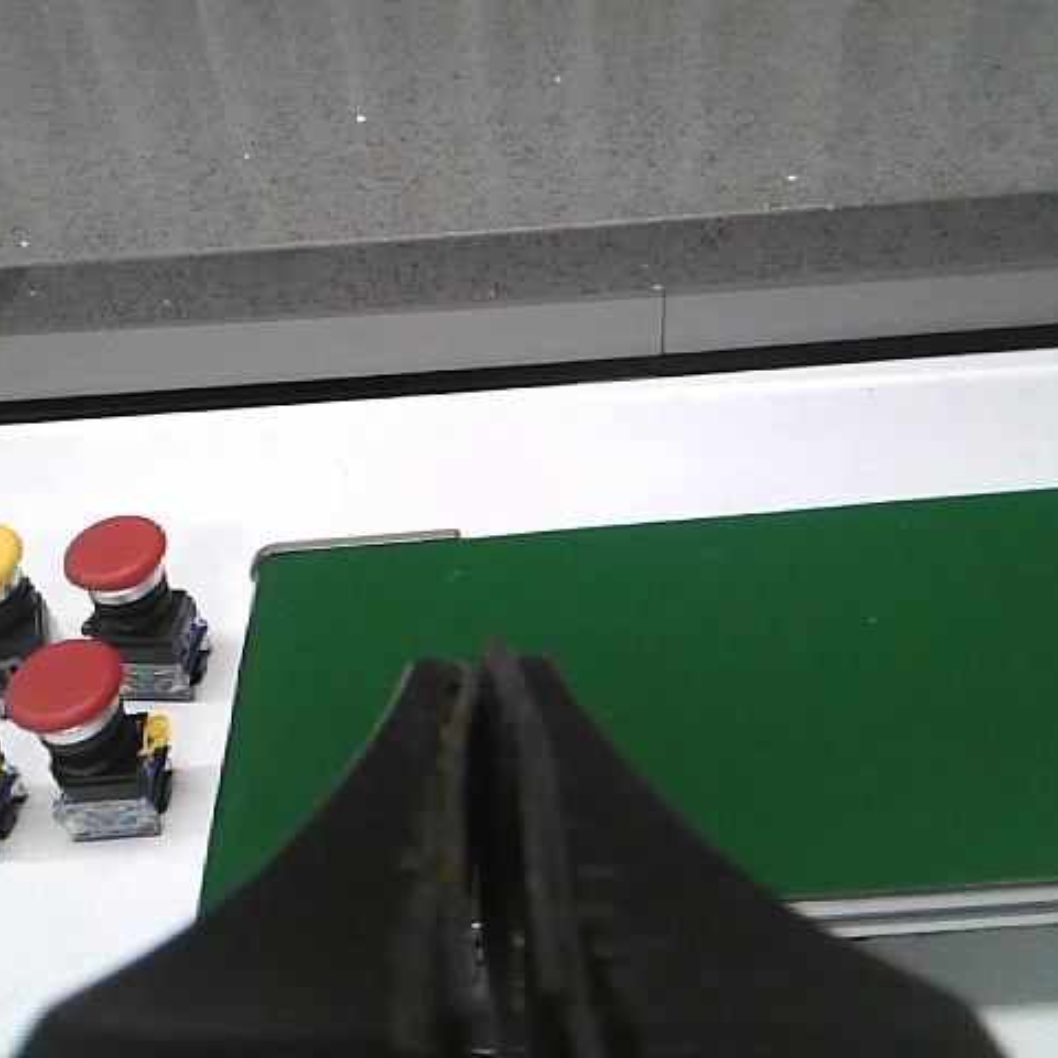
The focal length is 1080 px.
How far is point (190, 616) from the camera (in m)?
0.443
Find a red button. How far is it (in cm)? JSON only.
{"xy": [115, 552], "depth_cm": 40.7}
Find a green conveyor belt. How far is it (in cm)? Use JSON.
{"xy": [880, 695], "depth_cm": 33.7}
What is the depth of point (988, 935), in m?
0.314
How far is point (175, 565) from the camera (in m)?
0.509
